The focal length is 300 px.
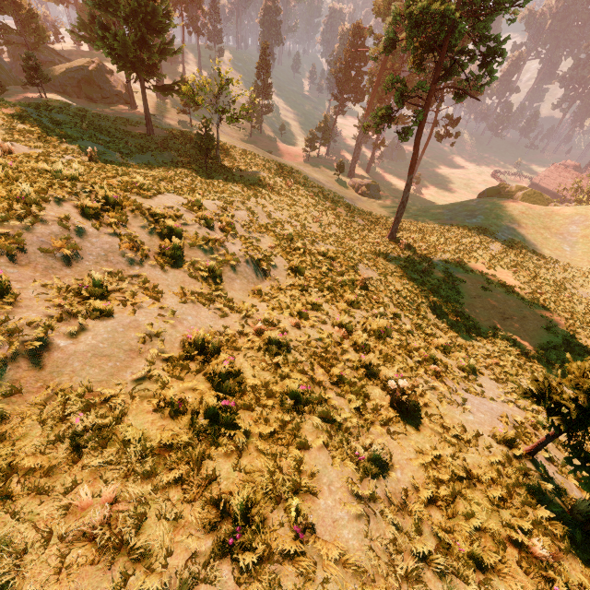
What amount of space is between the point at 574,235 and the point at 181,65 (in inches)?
3415

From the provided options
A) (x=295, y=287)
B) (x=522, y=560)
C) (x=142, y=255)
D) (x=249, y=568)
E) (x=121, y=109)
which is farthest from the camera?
(x=121, y=109)

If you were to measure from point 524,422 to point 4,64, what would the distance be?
183ft

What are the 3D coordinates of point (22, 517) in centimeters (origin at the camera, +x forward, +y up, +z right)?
(292, -220, -269)

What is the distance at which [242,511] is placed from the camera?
333cm

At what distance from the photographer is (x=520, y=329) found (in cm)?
1658

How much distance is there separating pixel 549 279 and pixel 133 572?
31480 millimetres

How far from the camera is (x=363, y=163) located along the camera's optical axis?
74.6 metres

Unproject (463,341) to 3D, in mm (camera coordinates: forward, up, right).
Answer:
(14570, -2299, 8310)

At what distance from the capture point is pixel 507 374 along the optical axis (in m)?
12.0

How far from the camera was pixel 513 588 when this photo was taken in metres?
3.56

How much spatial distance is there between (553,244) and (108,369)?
42783 mm

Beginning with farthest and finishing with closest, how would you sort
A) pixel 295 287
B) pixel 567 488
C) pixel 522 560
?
pixel 295 287
pixel 567 488
pixel 522 560

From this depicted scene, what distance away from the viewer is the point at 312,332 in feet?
25.8

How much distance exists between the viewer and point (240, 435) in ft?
14.2

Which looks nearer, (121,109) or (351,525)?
(351,525)

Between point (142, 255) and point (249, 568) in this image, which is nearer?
point (249, 568)

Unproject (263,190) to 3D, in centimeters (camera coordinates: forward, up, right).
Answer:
(2336, 829, -252)

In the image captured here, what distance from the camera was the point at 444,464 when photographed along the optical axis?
16.4ft

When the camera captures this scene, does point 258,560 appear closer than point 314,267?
Yes

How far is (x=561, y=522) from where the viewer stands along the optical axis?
4.39 m

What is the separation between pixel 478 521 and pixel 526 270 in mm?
26148

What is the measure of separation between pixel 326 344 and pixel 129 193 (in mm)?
7904
